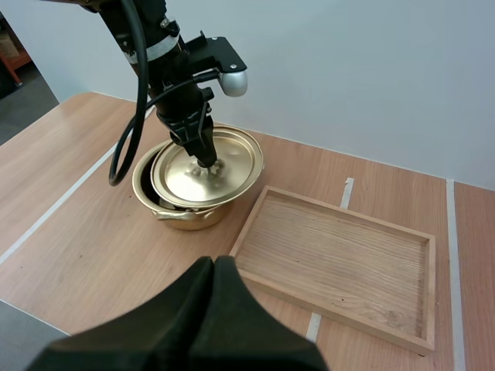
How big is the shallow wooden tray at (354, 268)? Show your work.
Real size ~ 26.1 cm
Edges: (245, 223), (433, 298)
Apparent size = sqrt((433 - 245)**2 + (298 - 223)**2) = 202 px
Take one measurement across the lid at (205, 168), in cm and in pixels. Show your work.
Real size ~ 16.5 cm
Edges: (154, 187), (260, 150)
Apparent size = sqrt((260 - 154)**2 + (187 - 150)**2) = 112 px
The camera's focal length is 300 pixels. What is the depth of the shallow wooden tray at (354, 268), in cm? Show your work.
Distance = focal length * real size / apparent size = 300 * 26.1 / 202 = 38.8 cm
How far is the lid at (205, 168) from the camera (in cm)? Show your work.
Distance = focal length * real size / apparent size = 300 * 16.5 / 112 = 44.2 cm
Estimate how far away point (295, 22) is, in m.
0.43
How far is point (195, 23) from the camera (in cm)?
49.4
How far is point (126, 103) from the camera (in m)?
0.70
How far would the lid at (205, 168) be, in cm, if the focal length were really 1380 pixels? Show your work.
Distance = focal length * real size / apparent size = 1380 * 16.5 / 112 = 203.3 cm
